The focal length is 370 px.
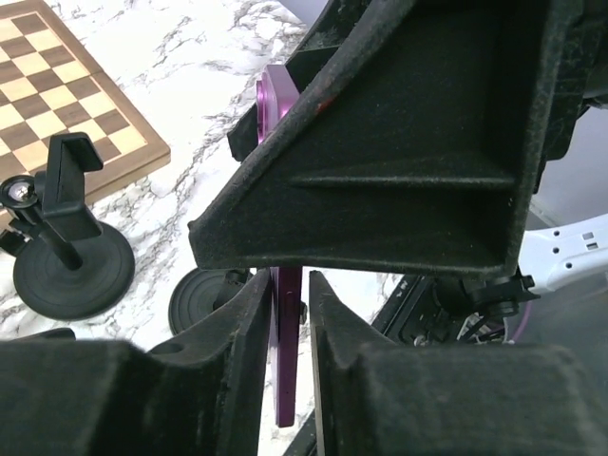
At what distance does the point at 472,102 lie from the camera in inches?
3.02

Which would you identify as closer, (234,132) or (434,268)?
(434,268)

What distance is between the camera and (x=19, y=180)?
0.249 metres

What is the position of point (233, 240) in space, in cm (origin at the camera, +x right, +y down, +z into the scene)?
(-1.9, 0.2, 9.6)

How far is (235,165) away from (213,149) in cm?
3.8

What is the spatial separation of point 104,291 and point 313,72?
1.127 feet

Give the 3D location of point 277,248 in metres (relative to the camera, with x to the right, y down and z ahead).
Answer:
(-0.007, 0.004, 0.097)

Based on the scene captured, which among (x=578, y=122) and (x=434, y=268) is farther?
(x=578, y=122)

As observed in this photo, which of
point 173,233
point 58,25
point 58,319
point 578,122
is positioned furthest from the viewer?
point 578,122

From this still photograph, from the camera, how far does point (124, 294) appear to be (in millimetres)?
401

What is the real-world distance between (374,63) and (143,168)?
0.436 meters

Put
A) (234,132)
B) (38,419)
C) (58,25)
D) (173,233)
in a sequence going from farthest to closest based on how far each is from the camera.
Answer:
(58,25)
(173,233)
(234,132)
(38,419)

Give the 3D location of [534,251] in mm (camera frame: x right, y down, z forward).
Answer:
(238, 20, 386)

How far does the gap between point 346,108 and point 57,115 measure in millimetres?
482

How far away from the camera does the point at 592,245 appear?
0.355 meters

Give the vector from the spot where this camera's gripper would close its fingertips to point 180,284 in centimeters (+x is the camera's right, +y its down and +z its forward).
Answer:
(-13.6, 4.0, 27.1)

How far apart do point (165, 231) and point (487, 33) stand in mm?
430

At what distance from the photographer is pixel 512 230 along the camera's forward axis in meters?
0.079

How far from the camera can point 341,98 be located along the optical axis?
0.076m

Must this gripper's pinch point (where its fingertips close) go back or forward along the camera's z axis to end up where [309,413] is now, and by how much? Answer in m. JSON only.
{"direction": "forward", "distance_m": 0.268}

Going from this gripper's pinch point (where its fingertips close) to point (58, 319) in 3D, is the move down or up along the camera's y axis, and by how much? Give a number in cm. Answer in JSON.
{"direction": "down", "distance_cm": 6.9}

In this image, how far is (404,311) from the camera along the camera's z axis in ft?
1.634

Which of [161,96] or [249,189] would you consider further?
[161,96]

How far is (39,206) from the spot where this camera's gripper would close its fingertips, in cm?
20.9

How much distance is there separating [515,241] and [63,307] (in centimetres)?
41.6

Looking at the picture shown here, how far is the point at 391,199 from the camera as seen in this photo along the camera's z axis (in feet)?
0.288

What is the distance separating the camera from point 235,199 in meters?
0.090
